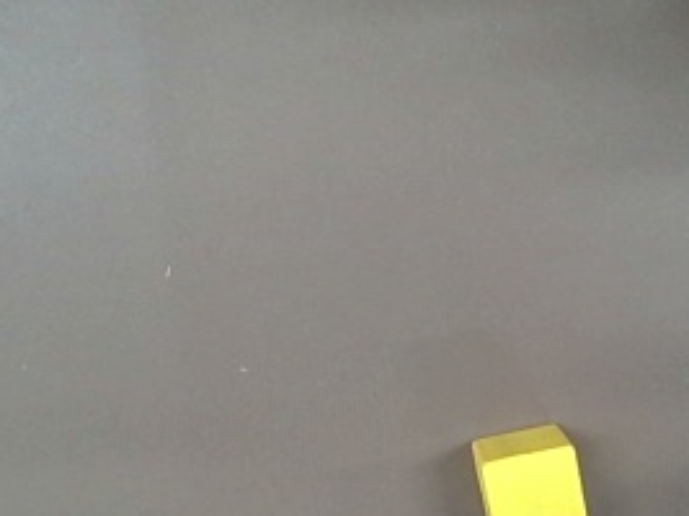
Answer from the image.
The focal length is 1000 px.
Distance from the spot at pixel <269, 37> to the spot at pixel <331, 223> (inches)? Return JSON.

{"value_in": 4}

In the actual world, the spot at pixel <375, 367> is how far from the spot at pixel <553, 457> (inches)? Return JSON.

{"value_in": 4}

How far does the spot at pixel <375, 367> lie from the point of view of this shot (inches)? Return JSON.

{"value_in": 22}

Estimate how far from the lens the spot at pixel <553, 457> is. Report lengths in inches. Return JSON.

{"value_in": 20}

